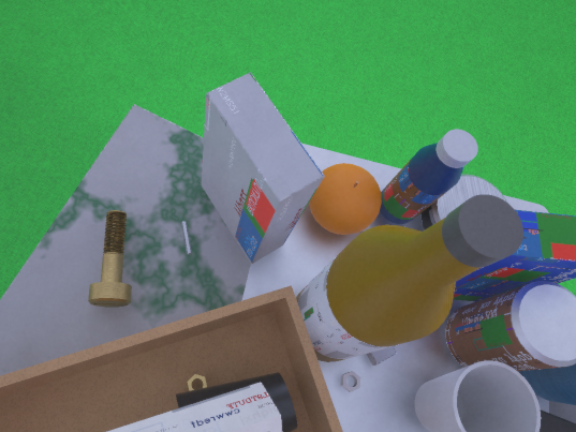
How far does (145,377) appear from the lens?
18.63 inches

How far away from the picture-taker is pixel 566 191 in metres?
1.511

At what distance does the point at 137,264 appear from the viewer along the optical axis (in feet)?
1.674

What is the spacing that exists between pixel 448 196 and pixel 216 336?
0.273m

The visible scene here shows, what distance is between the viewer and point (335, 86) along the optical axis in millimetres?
1498

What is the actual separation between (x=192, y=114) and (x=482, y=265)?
4.028 feet

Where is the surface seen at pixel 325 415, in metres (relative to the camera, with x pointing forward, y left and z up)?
(0.425, -0.029, -0.156)

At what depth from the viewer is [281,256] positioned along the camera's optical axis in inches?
21.11

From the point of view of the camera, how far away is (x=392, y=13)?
1.622m

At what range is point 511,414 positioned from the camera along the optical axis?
0.454 meters

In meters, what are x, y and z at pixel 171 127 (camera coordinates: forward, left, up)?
(0.565, 0.128, 0.098)

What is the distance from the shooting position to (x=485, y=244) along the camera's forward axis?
0.240m

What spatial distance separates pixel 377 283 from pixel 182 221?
266mm
